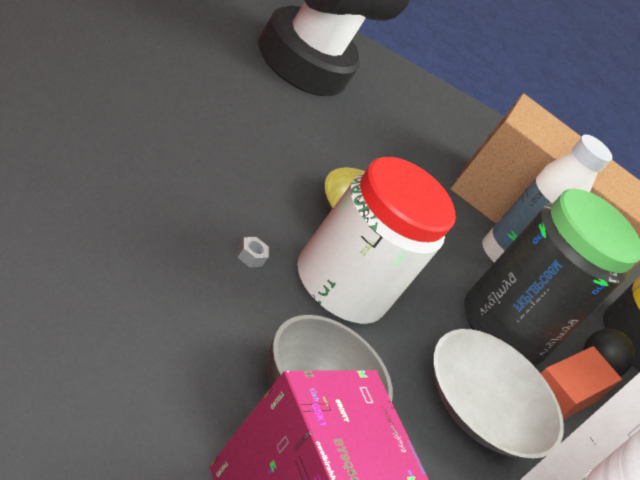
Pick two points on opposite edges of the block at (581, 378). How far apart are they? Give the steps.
Actual span ≈ 3.9 cm
Edges: (571, 356), (593, 402)
Span in the image = √((593 − 571)² + (402 − 356)²) = 51 px
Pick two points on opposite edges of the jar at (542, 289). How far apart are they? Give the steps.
Actual span ≈ 13.0 cm
Edges: (499, 338), (615, 209)
Span in the image = √((615 − 499)² + (338 − 209)²) = 173 px
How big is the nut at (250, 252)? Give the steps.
Actual span ≈ 2.1 cm
Edges: (238, 252), (267, 252)
Span in the image = 267 − 238 = 29 px
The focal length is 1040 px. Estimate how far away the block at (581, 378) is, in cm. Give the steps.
Depth = focal length × actual span ÷ span in the image = 1040 × 3.9 ÷ 51 = 79.5 cm
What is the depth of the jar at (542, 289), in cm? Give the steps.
Depth = focal length × actual span ÷ span in the image = 1040 × 13.0 ÷ 173 = 78.2 cm
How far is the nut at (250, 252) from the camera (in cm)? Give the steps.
Depth = focal length × actual span ÷ span in the image = 1040 × 2.1 ÷ 29 = 75.3 cm
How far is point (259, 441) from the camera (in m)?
0.549
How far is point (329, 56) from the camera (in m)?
0.928
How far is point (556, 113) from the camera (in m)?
3.388
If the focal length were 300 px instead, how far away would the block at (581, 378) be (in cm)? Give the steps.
Depth = focal length × actual span ÷ span in the image = 300 × 3.9 ÷ 51 = 22.9 cm
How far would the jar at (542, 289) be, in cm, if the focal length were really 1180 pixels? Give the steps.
Depth = focal length × actual span ÷ span in the image = 1180 × 13.0 ÷ 173 = 88.7 cm
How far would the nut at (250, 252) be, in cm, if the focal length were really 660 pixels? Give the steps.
Depth = focal length × actual span ÷ span in the image = 660 × 2.1 ÷ 29 = 47.8 cm
